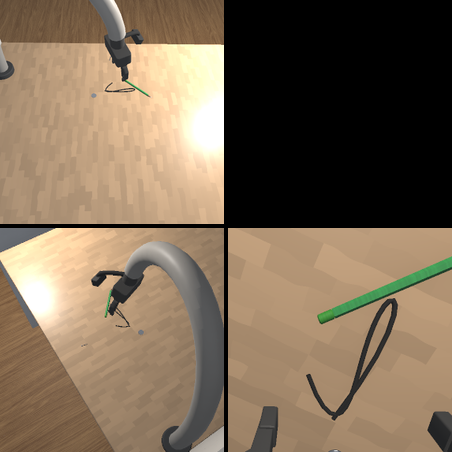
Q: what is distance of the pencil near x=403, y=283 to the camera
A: 7.4 inches
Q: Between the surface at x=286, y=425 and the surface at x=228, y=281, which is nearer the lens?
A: the surface at x=228, y=281
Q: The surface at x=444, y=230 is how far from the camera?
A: 7.6 inches
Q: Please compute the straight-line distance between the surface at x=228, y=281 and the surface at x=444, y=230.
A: 6.7 inches
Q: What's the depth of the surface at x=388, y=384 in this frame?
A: 8.4 inches
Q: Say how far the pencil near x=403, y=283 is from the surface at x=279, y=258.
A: 3.9 inches
